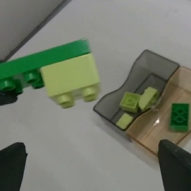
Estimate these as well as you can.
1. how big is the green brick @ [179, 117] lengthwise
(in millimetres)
roughly 53 millimetres
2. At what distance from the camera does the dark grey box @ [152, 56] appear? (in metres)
roughly 0.472 metres
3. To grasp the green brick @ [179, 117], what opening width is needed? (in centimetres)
roughly 3.2 centimetres
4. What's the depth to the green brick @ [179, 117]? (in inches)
roughly 17.2 inches
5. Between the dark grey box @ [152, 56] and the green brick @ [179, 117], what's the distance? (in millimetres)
roughly 127 millimetres
